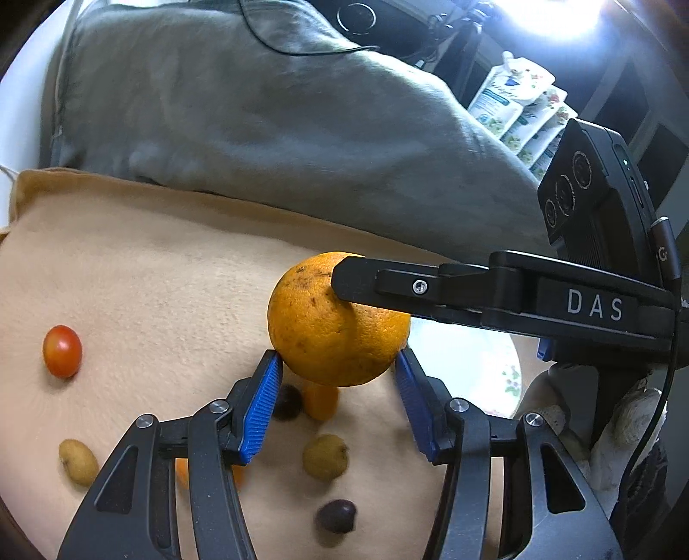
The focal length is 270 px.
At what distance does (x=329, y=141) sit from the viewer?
201mm

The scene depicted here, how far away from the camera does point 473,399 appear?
0.219 meters

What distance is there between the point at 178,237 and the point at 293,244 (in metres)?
0.109

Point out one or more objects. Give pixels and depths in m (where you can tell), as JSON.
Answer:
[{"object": "grey cushion", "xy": [258, 107], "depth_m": 0.168}, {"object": "cherry tomato", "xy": [62, 351]}, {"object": "beige cloth", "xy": [150, 281], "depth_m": 0.162}, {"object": "large orange", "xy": [330, 328], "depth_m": 0.109}, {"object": "floral white plate", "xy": [511, 378], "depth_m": 0.239}]

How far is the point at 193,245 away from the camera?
199 mm

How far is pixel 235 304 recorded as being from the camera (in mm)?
188

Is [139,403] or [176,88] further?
[176,88]

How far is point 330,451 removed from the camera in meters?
0.131

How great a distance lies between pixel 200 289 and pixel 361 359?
5.38 inches

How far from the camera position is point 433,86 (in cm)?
18.5

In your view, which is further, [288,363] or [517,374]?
[517,374]

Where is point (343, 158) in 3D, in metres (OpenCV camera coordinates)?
(0.004, -0.110, 0.211)

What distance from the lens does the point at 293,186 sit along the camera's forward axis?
22.2 centimetres

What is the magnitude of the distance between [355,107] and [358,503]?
0.973 feet

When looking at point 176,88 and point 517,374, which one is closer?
point 176,88

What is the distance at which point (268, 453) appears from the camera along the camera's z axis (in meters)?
0.134

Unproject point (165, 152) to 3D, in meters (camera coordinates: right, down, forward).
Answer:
(-0.158, -0.122, 0.180)

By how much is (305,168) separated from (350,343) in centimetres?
16.3
